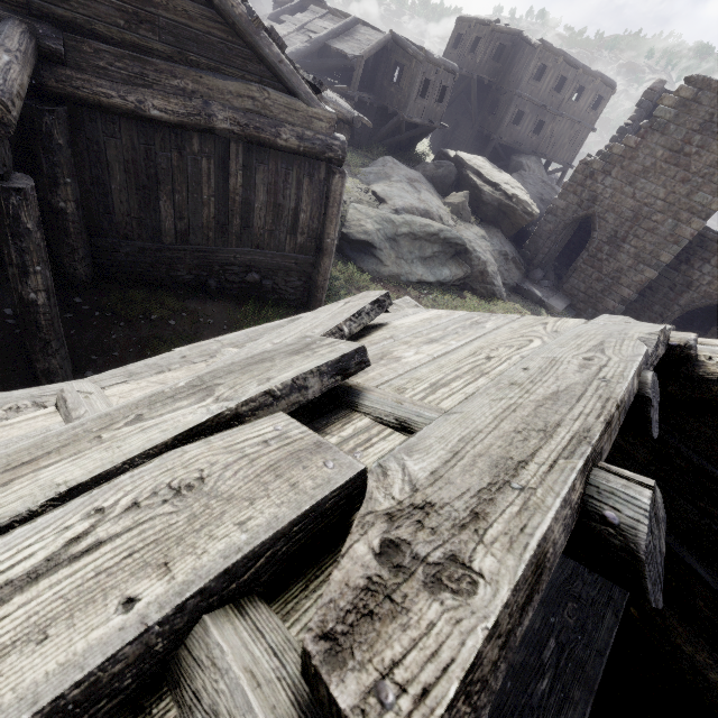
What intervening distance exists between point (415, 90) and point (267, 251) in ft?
61.0

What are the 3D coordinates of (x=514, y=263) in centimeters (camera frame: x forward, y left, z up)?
(1938, -839, 518)

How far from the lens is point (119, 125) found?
574 centimetres

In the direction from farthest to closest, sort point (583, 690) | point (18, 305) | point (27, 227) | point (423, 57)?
point (423, 57) > point (18, 305) > point (27, 227) > point (583, 690)

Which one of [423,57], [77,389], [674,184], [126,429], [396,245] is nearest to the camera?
[126,429]

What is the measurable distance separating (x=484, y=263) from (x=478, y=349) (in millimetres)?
15550

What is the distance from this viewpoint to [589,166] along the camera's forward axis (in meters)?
17.3

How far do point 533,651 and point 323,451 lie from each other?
150 cm

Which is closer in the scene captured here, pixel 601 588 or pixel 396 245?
pixel 601 588

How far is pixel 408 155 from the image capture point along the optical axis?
25.9m

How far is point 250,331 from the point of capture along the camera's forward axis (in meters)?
2.82

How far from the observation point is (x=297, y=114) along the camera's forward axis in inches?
258

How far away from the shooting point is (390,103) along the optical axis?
21078mm

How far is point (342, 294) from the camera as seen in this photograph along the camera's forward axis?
1049 centimetres

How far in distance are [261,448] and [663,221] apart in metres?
21.7

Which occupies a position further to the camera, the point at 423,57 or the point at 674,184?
the point at 423,57

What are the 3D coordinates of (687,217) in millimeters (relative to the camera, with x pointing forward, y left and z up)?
(15703, -14354, 6208)

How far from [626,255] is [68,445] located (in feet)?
72.6

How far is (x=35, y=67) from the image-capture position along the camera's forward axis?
4.97 meters

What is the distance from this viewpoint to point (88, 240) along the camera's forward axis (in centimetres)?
643

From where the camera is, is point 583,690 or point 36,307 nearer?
point 583,690

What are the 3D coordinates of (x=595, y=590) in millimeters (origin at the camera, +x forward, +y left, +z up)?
(1932, -1271, -1247)

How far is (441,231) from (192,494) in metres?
15.5
